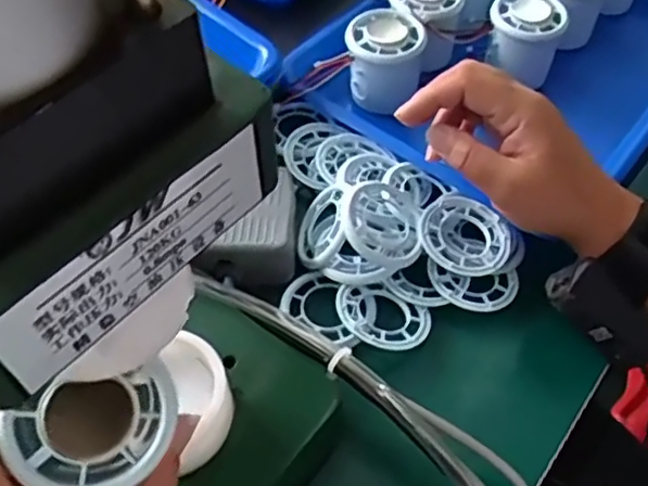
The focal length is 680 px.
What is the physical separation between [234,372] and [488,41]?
344 mm

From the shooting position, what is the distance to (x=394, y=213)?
43.2 cm

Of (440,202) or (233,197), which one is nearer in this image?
(233,197)

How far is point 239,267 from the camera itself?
418mm

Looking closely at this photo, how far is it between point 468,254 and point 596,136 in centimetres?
31.1

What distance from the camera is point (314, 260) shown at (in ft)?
1.361

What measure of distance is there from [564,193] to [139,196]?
274mm

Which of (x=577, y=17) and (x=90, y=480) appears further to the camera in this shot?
(x=577, y=17)

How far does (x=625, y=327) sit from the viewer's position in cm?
36.5

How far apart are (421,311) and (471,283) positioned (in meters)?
0.036

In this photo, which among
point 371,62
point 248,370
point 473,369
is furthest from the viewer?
point 371,62

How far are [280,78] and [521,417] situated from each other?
28.2 cm

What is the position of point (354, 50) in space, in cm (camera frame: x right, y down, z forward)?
(2.1, -13.5, 47.6)

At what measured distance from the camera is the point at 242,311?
367mm

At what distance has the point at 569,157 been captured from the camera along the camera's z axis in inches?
14.43

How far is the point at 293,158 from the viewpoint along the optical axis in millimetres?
471

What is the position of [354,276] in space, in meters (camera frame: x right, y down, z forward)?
(0.018, 0.020, 0.410)

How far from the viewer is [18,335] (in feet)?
0.487

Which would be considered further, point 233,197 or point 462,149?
point 462,149

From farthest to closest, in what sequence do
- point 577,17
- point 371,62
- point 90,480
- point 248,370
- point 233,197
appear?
point 577,17 > point 371,62 > point 248,370 > point 90,480 > point 233,197

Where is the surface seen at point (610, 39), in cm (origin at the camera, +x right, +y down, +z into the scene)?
(26.1, -18.6, 60.3)

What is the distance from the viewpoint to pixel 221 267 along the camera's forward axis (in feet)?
1.369

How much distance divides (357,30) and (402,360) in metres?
0.243
